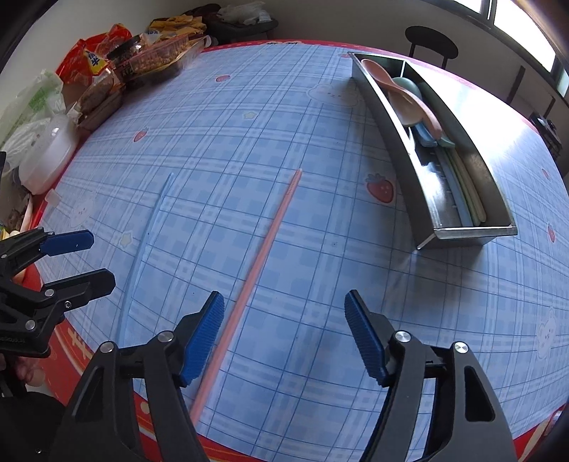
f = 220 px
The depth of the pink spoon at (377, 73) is 0.203 metres.
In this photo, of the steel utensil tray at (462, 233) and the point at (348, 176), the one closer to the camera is the steel utensil tray at (462, 233).
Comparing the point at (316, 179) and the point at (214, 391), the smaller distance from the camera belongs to the point at (214, 391).
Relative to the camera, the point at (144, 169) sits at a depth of 0.215 metres.
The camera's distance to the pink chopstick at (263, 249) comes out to 0.158 metres.
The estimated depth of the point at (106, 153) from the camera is 0.253 metres.
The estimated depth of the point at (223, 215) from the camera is 0.175 metres.
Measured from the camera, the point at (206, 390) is 0.121 metres away.
